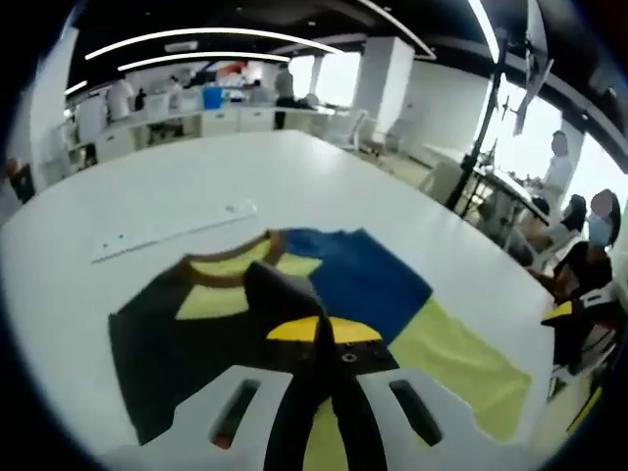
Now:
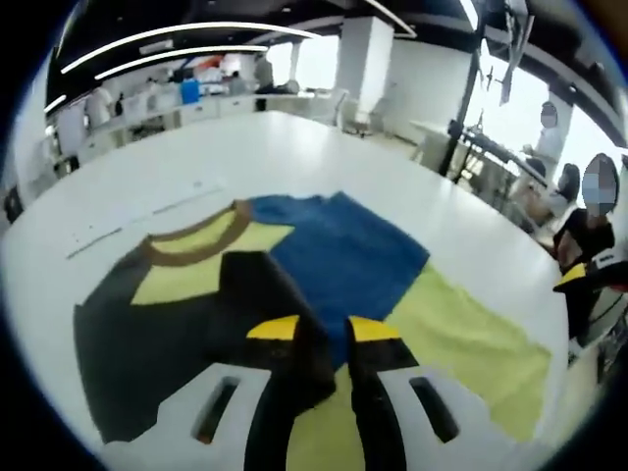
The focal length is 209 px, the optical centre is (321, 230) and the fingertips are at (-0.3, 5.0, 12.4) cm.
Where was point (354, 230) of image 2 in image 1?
[371, 263]
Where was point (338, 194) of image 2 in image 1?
[359, 231]
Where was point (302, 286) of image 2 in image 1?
[326, 306]
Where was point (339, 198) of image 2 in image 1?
[360, 234]
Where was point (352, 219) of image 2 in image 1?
[370, 253]
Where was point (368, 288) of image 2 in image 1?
[380, 315]
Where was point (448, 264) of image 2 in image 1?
[448, 298]
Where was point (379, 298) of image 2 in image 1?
[388, 324]
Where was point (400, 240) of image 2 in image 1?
[409, 277]
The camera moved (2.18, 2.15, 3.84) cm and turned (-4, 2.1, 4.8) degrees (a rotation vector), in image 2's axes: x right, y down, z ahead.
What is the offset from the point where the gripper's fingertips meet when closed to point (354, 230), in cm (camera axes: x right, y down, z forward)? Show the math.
Same point in image 1: (371, 263)
Lens distortion: too large to triangulate
Depth by eye ≈ 22.1 cm
Right of the camera = (x - centre x) * depth / focal length = (354 - 321) * 22.1 / 209 = 3.5 cm
Down from the camera = (y - centre y) * depth / focal length = (230 - 230) * 22.1 / 209 = 0.0 cm
Offset = (right, down, depth) - fingertips = (3.5, 0.0, 22.1) - (-0.3, 5.0, 12.4) = (3.8, -5.0, 9.7) cm
Between the fingers? no
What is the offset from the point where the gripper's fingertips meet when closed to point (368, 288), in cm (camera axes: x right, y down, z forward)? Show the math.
Same point in image 1: (380, 315)
Lens distortion: too large to triangulate
Depth by eye ≈ 16.7 cm
Right of the camera ≈ 3.9 cm
Down from the camera ≈ 4.9 cm
Offset = (right, down, depth) - fingertips = (3.9, 4.9, 16.7) - (-0.3, 5.0, 12.4) = (4.2, -0.1, 4.3) cm
Between the fingers? no
